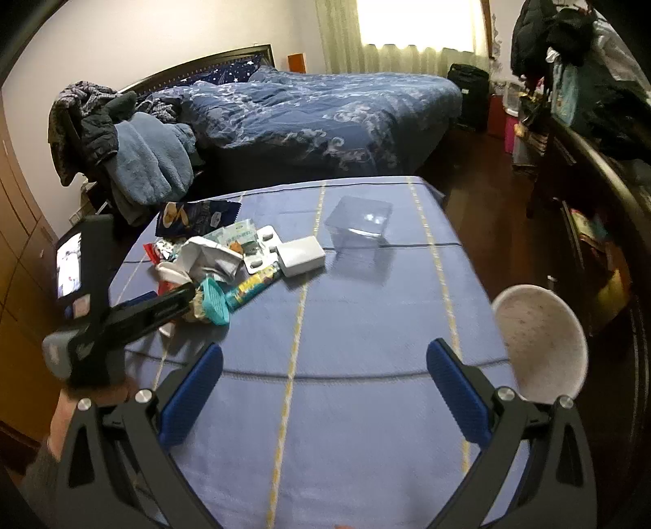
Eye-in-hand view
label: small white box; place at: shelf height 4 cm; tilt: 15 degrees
[request] Between the spot at pixel 131,196 and the spot at pixel 289,296, which is at greater depth?
[reply] The spot at pixel 131,196.
[request] Distance of the spot at pixel 425,213 from the lens?
[reply] ~352 mm.
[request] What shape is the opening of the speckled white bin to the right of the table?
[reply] round
[request] I'm checking: the spot at pixel 249,323 further than 600 mm from the camera?
[reply] No.
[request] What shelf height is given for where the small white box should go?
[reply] 4 cm
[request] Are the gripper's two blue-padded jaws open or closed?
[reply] open
[request] What's the camera depth reading for the small white box at 301,254?
[reply] ~285 mm.
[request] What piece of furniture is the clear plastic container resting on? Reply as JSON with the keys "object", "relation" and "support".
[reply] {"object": "clear plastic container", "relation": "on", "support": "table"}
